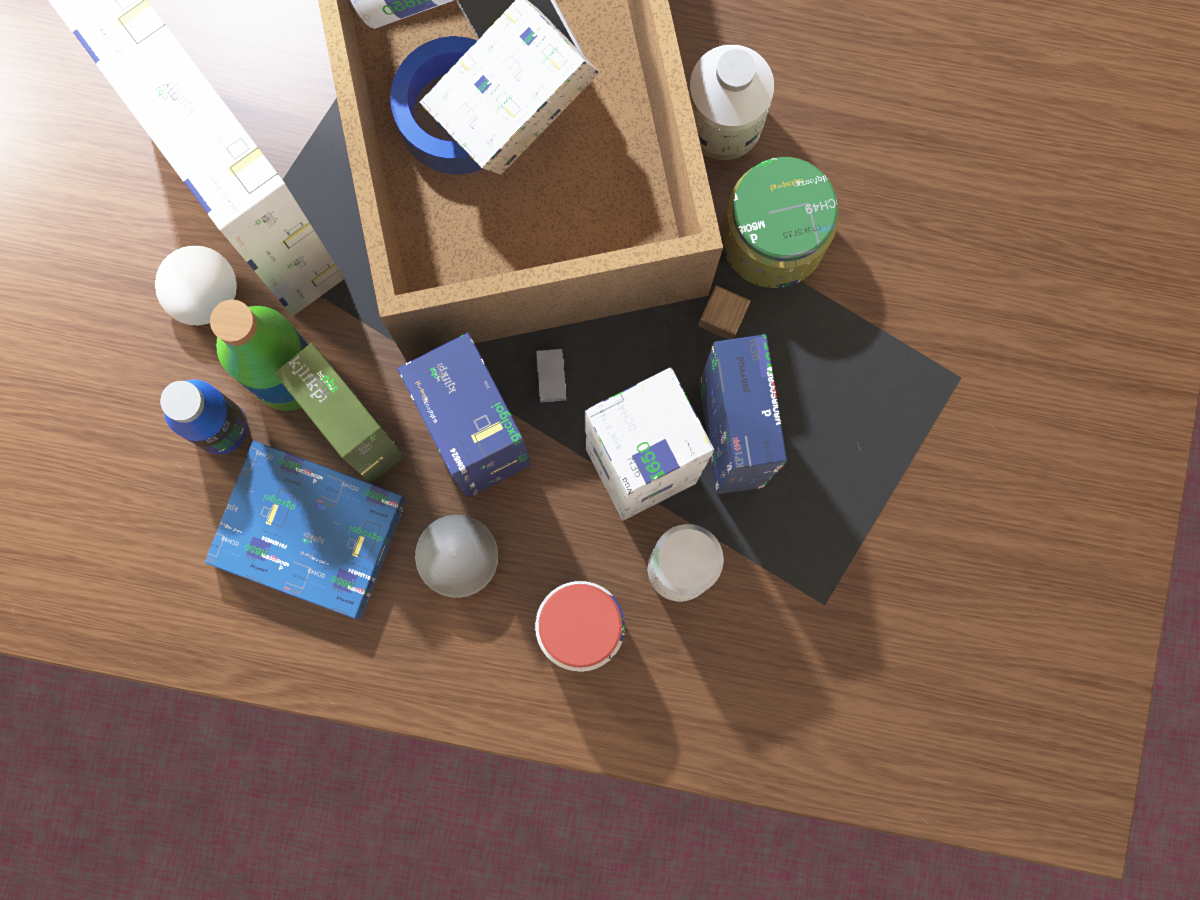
At what distance from the camera does the bottle at [204, 416] appear, in metres? Around 1.35 m.
At what distance from the camera does pixel [426, 79] appear, in metres? Around 1.49 m.
At what distance from the camera does the box at [742, 414] appear, in metres? Around 1.28 m.
At what distance from the camera does pixel [808, 218] appear, in metres? Around 1.39 m.
At what distance from the camera does pixel [473, 206] appear, in metres? Around 1.49 m.
At what distance from the camera does pixel [619, 635] appear, in metres? Around 1.33 m.
What's the z-distance of pixel [691, 477] from the camera, in metres? Around 1.38 m.
